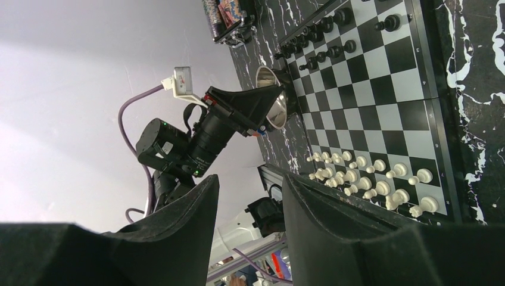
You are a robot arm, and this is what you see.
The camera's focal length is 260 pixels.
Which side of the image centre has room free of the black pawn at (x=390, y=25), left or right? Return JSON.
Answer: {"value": "left"}
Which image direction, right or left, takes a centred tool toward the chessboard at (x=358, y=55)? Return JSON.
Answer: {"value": "right"}
